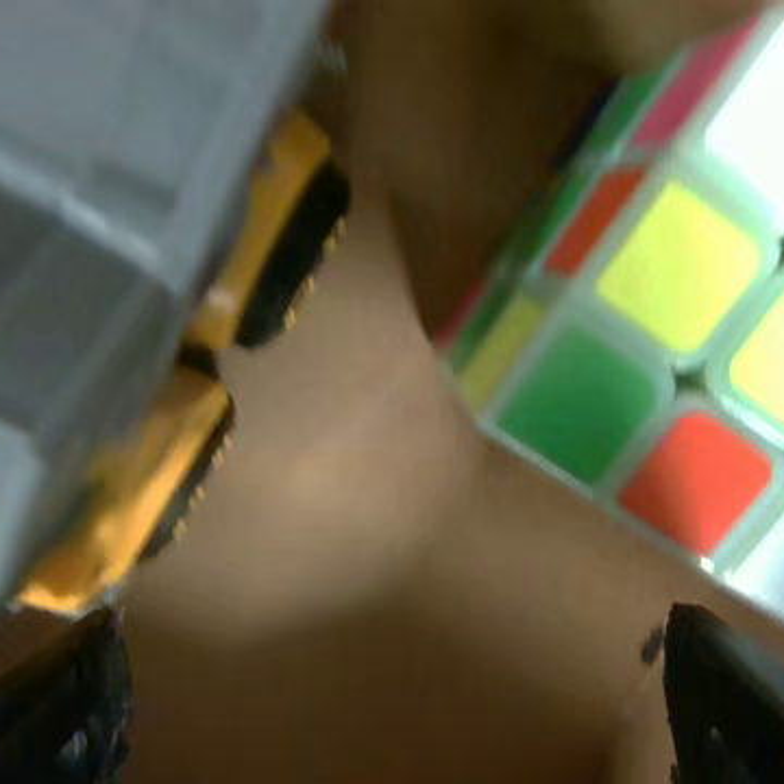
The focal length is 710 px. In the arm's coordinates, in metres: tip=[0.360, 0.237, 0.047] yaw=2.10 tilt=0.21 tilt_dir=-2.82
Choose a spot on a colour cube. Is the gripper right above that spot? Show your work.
Colour cube: pixel (767, 323)
Going straight down, the gripper lands at: (366, 499)
Error right in the picture: about 0.046 m
Error up in the picture: about 0.044 m
Picture right, in the arm's axes = (cos(yaw), sin(yaw)) = (cos(2.10), sin(2.10)) = (-0.505, 0.863)
Picture up, in the arm's axes = (-sin(yaw), cos(yaw)) = (-0.863, -0.505)
Move = error right * picture right + error up * picture up = 0.046 * (-0.505, 0.863) + 0.044 * (-0.863, -0.505) = (-0.061, 0.017) m
Goal = tip + move = (0.360, 0.237) + (-0.061, 0.017) = (0.299, 0.254) m
Length of the move = sqrt((-0.061)^2 + 0.017^2) = 0.063 m
Lined up (within 0.02 m)? 0.063 >= 0.02, so no
